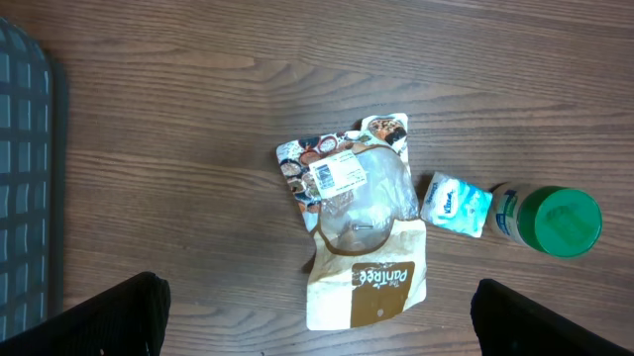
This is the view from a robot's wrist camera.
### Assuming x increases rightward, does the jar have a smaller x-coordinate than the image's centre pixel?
no

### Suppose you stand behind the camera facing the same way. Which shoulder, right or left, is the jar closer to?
right

